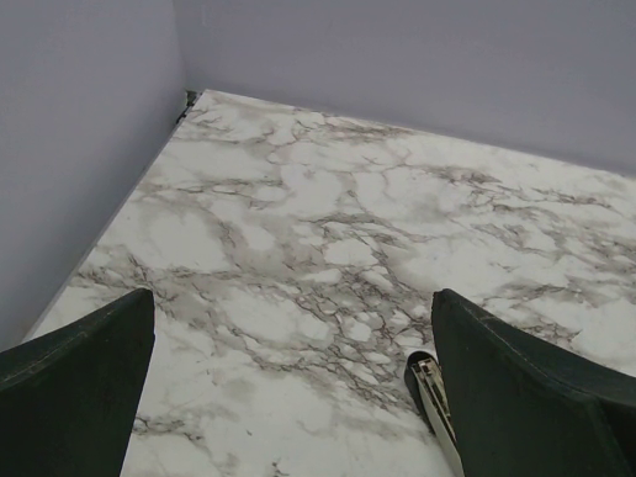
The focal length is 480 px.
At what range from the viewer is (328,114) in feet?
2.301

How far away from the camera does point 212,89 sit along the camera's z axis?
0.727 m

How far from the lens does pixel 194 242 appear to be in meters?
0.525

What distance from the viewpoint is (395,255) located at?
0.536 metres

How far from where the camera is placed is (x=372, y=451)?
395mm

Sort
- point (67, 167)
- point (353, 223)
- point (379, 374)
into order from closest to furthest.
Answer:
point (379, 374)
point (67, 167)
point (353, 223)

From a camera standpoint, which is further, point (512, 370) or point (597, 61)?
point (597, 61)

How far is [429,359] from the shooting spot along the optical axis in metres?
0.420

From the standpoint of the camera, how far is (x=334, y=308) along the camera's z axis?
19.03 inches

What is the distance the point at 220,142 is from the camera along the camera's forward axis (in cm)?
64.1

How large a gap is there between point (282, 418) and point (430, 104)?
467mm

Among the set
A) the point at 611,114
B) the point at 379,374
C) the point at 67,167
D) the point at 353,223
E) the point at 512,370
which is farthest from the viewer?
the point at 611,114

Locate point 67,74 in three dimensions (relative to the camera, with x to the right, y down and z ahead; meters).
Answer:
(-0.245, -0.160, 0.466)

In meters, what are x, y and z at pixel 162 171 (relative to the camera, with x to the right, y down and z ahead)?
(-0.193, -0.082, 0.594)

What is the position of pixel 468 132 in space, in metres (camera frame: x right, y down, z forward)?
(0.214, -0.150, 0.685)

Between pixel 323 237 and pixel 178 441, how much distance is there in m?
0.258

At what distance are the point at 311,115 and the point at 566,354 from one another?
2.089ft

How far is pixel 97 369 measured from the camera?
0.108 metres

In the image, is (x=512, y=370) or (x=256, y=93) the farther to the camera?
(x=256, y=93)

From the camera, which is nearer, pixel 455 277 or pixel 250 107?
pixel 455 277

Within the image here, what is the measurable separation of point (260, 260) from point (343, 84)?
0.304 metres

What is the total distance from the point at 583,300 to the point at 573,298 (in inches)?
0.42

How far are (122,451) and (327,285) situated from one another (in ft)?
1.259
